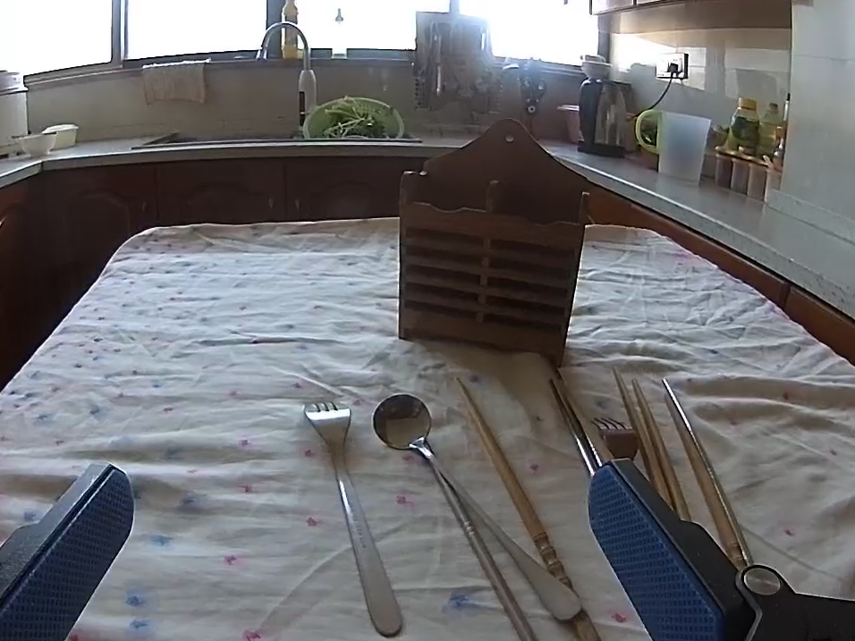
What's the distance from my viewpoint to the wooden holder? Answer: about 418 mm
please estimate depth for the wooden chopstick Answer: about 282 mm
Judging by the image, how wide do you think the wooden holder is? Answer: about 145 mm
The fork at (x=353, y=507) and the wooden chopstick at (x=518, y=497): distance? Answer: about 91 mm
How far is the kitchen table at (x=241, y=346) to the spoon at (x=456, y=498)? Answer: about 231 mm
